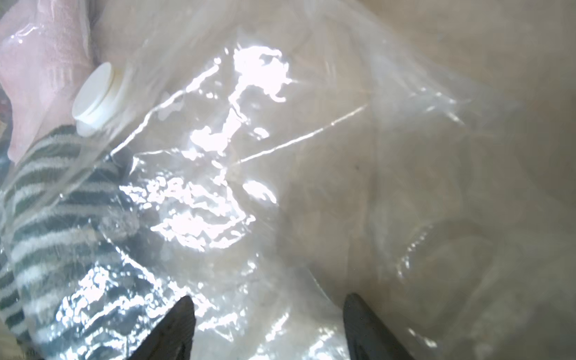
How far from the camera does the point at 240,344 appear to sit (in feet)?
0.373

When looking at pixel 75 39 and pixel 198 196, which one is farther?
pixel 75 39

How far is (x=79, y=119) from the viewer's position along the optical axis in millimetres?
128

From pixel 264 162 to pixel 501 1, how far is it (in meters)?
0.091

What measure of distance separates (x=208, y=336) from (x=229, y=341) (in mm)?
13

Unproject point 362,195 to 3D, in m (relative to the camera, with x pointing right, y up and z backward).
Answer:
(0.028, -0.005, -0.092)

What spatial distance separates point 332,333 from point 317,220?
0.139ft

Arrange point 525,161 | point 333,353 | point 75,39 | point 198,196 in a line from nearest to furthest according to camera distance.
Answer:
point 525,161 → point 333,353 → point 198,196 → point 75,39

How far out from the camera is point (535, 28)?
71 mm

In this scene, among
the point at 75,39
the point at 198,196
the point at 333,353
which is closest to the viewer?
the point at 333,353

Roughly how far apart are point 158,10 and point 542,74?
0.608 ft

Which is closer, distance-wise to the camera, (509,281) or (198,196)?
(509,281)

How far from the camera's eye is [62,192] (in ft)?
0.395

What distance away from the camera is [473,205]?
3.07 inches

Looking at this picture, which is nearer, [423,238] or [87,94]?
[423,238]

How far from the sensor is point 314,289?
10.1 centimetres

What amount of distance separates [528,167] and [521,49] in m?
0.032

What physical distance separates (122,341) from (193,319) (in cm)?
6.8

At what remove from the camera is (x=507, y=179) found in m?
0.074

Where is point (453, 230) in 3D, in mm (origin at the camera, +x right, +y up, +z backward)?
(53, -15, -80)

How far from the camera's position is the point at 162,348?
0.219 feet

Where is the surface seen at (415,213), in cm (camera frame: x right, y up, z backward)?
(4.3, -1.0, -8.4)

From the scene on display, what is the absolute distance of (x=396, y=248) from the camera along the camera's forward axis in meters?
0.087
